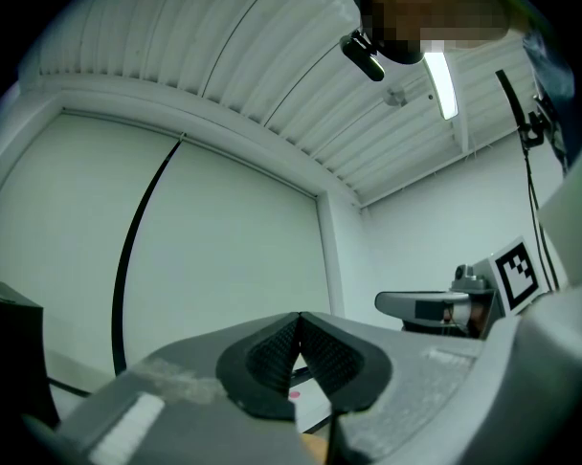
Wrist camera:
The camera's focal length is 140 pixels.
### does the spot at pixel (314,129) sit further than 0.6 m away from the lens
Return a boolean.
true

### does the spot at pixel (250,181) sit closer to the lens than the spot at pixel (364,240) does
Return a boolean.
true

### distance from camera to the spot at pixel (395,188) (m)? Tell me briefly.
1.97 m from the camera.

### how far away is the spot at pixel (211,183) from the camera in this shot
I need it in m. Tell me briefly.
1.14 m, roughly.

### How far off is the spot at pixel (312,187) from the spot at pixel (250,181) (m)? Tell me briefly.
Best guess: 0.82 m.

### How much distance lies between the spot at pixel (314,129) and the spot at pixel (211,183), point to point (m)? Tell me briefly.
About 1.23 m apart.

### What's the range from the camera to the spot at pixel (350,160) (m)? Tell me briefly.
1.79 m.

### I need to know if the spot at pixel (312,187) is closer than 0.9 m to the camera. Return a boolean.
false

